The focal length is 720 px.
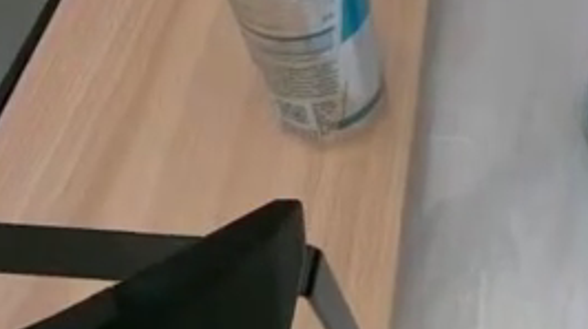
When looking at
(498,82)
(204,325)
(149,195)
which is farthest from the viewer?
(498,82)

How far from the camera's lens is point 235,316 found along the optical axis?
0.088m

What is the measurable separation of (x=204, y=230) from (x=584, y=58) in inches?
8.78

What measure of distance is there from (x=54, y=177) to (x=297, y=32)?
0.141m

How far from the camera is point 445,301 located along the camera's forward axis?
32.6 cm

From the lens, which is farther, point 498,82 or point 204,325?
point 498,82

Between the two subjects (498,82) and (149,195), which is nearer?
(149,195)

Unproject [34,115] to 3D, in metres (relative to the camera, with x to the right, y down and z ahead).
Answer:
(-0.116, -0.024, 0.364)

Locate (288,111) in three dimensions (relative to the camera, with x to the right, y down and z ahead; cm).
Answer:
(-0.1, -2.3, 31.1)

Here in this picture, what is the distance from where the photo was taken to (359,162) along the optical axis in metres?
0.317

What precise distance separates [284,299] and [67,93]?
290 millimetres

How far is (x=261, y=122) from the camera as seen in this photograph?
338 millimetres

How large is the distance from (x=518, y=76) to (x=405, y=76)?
0.083 meters

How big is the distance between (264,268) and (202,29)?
0.968 feet

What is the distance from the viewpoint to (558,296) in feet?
1.030

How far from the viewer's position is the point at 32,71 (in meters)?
0.378

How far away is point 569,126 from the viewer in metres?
0.357

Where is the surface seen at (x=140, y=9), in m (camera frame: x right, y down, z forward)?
(-0.076, -0.080, 0.389)

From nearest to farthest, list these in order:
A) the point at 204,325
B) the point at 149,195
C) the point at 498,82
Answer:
the point at 204,325 < the point at 149,195 < the point at 498,82

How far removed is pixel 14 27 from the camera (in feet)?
5.614

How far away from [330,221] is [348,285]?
29 millimetres

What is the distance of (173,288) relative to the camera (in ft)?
0.264
